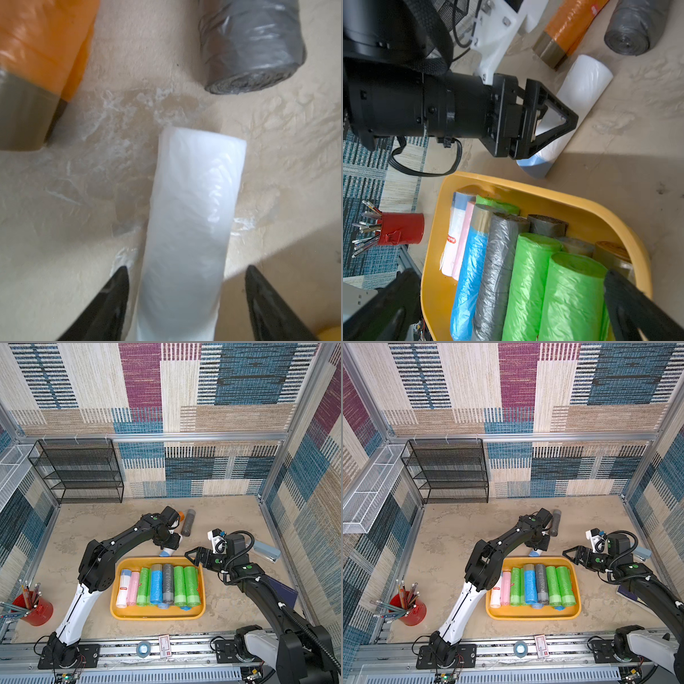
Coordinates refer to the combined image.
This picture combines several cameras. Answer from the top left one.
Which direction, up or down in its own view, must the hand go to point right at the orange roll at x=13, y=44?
Up
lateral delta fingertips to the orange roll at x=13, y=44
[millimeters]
63mm to the left
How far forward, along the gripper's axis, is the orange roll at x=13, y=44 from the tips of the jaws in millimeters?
17mm
